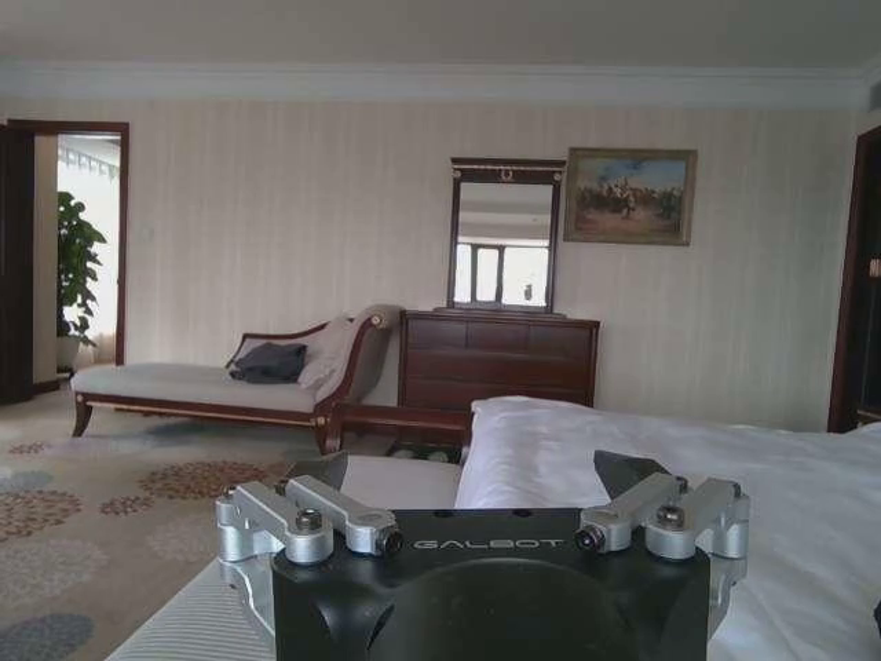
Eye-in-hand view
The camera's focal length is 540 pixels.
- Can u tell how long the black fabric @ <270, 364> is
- I'd put the black fabric @ <270, 364> at 42 cm.
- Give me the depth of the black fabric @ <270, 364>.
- The camera is 326 cm from the black fabric @ <270, 364>.
